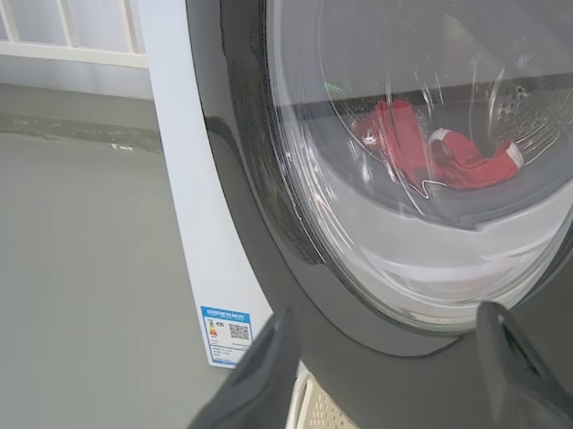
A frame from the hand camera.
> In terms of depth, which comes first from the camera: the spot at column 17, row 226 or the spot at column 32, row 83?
the spot at column 17, row 226
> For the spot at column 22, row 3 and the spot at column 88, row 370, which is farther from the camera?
the spot at column 22, row 3
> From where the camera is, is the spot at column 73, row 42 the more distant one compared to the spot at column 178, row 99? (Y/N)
Y
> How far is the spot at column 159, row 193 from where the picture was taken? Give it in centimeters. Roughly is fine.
113 centimeters
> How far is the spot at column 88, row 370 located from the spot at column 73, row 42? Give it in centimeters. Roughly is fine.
83 centimeters
